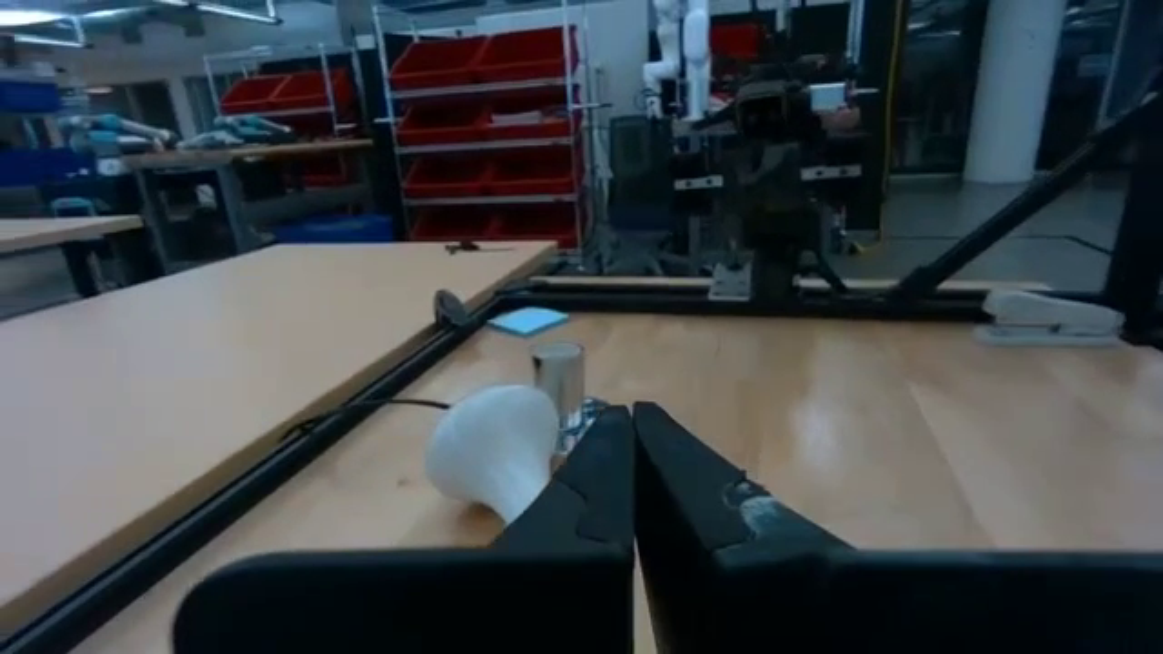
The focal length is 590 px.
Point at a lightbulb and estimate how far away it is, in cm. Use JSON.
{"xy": [495, 436], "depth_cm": 34.7}
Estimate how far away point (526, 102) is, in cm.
319.7
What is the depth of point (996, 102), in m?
4.67
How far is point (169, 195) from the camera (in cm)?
315.0
